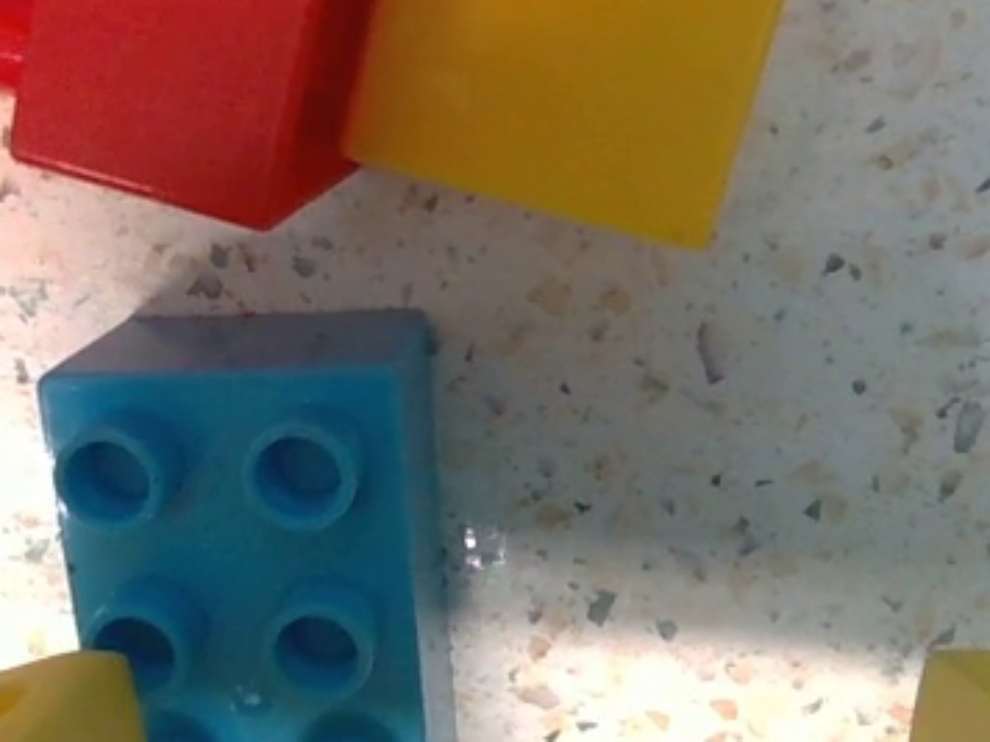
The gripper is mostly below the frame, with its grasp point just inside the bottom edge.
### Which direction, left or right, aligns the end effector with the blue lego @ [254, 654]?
left

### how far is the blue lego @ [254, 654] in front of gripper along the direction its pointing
0.007 m

